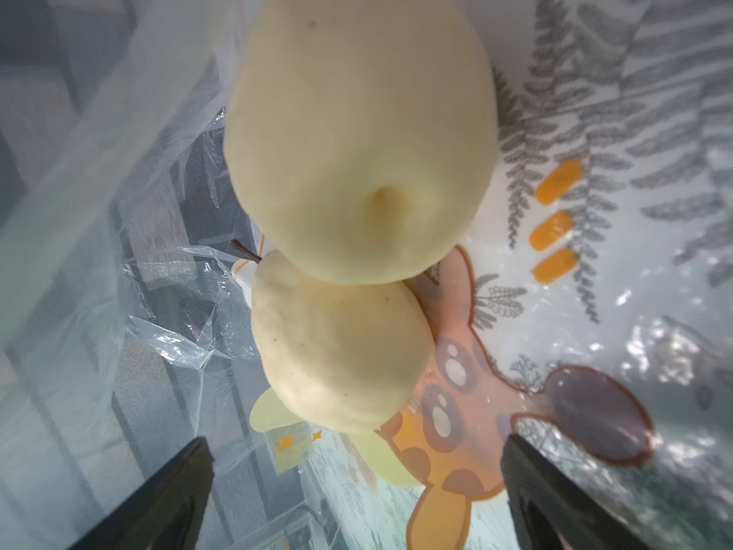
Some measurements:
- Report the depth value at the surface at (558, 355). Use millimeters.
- 94 mm
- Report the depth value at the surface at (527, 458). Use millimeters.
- 86 mm
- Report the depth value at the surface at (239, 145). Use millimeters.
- 76 mm
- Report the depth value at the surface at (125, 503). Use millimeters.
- 65 mm
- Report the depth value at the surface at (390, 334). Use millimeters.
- 114 mm
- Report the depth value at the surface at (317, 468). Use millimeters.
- 478 mm
